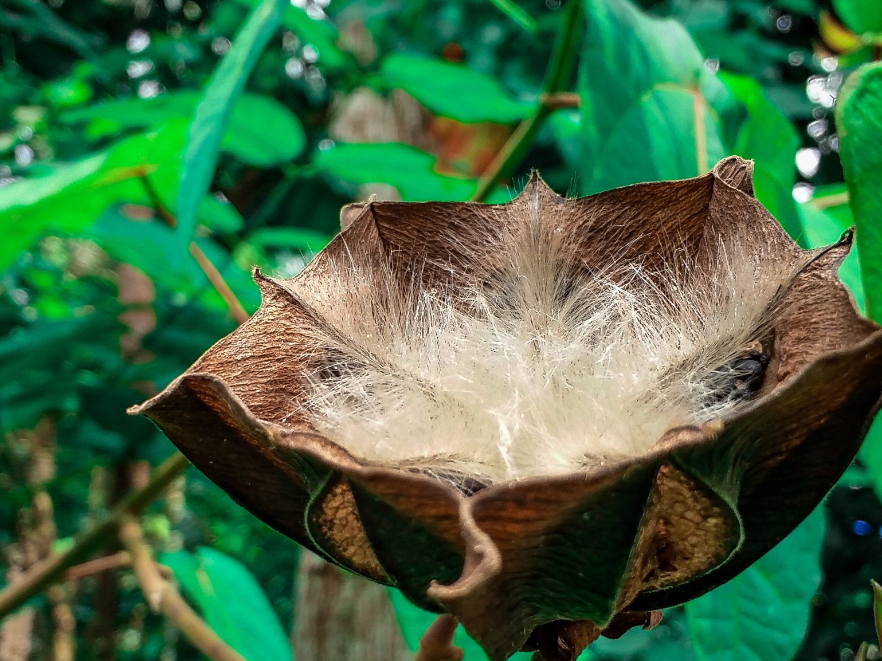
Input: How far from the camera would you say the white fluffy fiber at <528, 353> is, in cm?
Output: 12.4
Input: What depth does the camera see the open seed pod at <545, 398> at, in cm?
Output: 11.5
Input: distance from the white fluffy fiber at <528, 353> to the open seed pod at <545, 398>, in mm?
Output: 10
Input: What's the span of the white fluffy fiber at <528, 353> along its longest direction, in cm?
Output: 4.5
